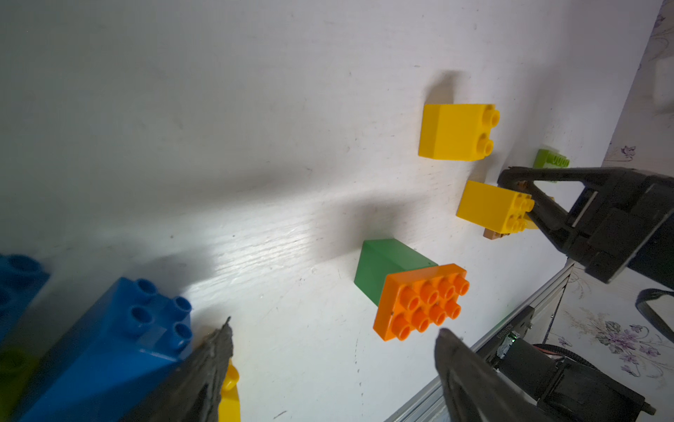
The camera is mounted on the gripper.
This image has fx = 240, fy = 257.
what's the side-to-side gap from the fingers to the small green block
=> 3.1 centimeters to the right
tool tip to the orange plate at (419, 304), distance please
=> about 5.1 centimeters
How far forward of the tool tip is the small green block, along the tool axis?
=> about 5.4 centimeters
